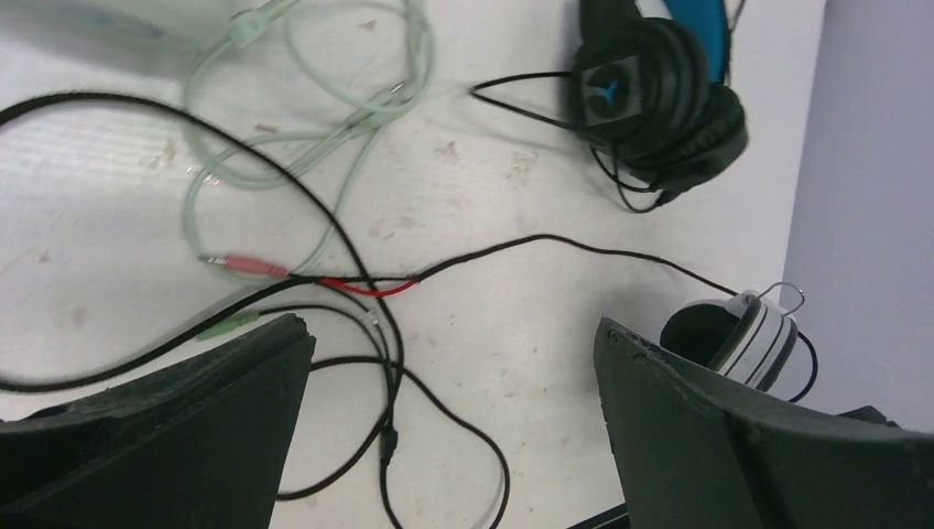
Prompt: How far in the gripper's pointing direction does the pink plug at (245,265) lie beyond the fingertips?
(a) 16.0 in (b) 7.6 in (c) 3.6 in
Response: c

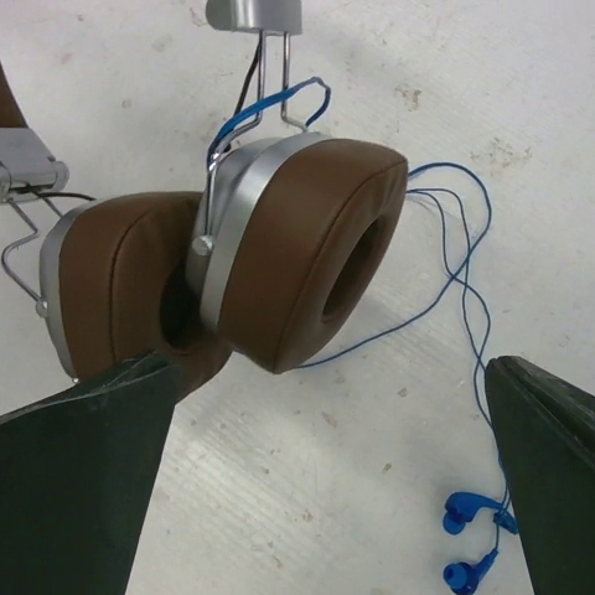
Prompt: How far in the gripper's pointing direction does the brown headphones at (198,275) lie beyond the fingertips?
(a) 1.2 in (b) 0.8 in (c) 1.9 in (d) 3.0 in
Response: a

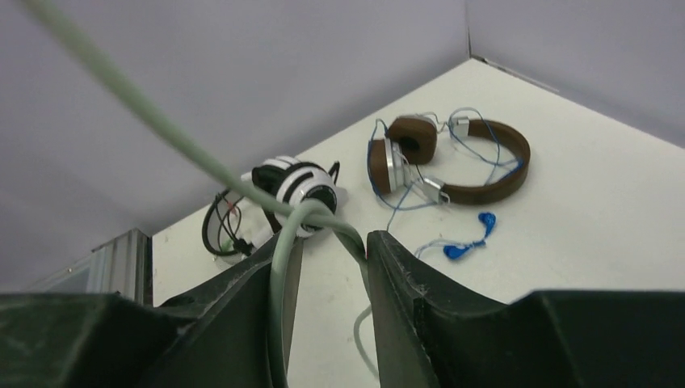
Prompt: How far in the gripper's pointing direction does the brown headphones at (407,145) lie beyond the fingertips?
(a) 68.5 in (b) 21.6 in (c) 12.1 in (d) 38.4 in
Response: c

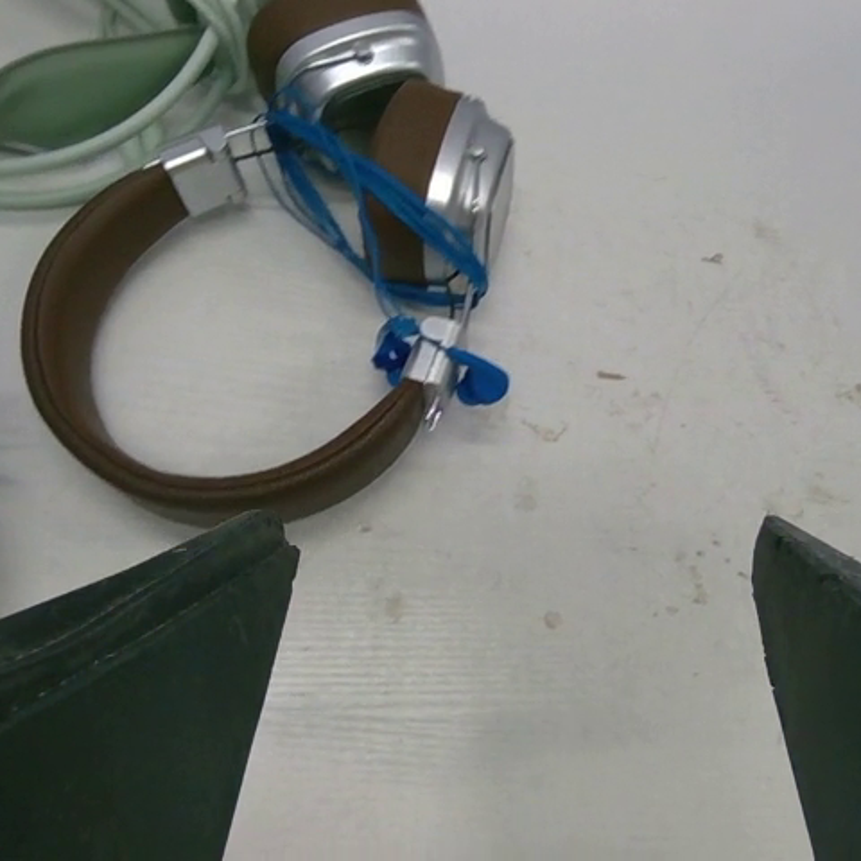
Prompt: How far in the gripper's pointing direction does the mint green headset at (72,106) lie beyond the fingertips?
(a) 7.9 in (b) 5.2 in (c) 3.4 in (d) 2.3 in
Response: a

